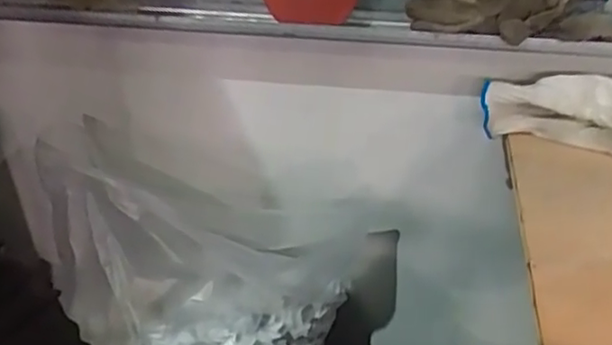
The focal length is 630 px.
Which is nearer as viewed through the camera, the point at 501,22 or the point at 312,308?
the point at 501,22

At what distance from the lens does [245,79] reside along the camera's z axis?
2.477ft

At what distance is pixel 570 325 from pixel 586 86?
12.20 inches

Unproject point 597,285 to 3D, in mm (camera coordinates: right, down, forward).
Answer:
(230, 90, 490)

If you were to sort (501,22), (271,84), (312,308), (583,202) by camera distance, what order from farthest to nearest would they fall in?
(312,308), (271,84), (501,22), (583,202)

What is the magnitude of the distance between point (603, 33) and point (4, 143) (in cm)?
78.3

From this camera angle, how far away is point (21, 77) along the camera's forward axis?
81.0 cm

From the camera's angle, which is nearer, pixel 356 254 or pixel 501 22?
pixel 501 22

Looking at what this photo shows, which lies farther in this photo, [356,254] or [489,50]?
[356,254]

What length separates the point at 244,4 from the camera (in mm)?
716

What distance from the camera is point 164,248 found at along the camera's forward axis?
761mm

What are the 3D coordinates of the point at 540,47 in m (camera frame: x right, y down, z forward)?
(0.250, -0.134, 0.658)

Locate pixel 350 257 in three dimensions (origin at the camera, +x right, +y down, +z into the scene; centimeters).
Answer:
(6.3, 12.0, 89.7)

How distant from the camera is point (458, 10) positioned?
654 mm

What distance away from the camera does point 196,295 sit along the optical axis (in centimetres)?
77.3

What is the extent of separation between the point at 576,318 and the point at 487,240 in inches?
14.87

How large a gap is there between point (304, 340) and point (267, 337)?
0.181 feet

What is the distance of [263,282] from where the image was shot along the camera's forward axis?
777mm

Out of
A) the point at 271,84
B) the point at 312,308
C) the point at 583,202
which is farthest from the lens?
the point at 312,308

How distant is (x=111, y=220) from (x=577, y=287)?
515mm

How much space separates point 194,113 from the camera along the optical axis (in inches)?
30.99

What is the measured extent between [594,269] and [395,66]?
31.7 centimetres

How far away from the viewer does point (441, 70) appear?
709 millimetres
